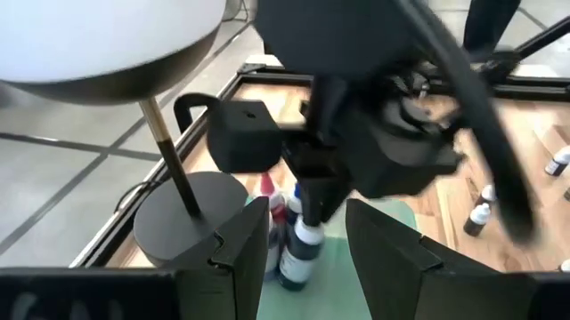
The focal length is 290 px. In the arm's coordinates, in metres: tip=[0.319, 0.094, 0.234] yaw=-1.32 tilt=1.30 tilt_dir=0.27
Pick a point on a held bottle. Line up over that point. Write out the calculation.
Held bottle: pixel (301, 253)
Where the gripper would land: below the picture
Offset right in the picture ≈ -0.008 m
Offset up in the picture ≈ 0.096 m
Picture right, in the arm's axes = (cos(yaw), sin(yaw)) = (cos(-1.32), sin(-1.32)) = (0.248, -0.969)
Picture up, in the arm's axes = (-sin(yaw), cos(yaw)) = (0.969, 0.248)
Move = offset right * picture right + offset up * picture up = -0.008 * (0.248, -0.969) + 0.096 * (0.969, 0.248) = (0.091, 0.032) m
New position = tip + move = (0.319, 0.094) + (0.091, 0.032) = (0.410, 0.126) m
Distance to move = sqrt(0.091^2 + 0.032^2) = 0.096 m
Already lined up (within 0.02 m)? 0.096 >= 0.02, so no
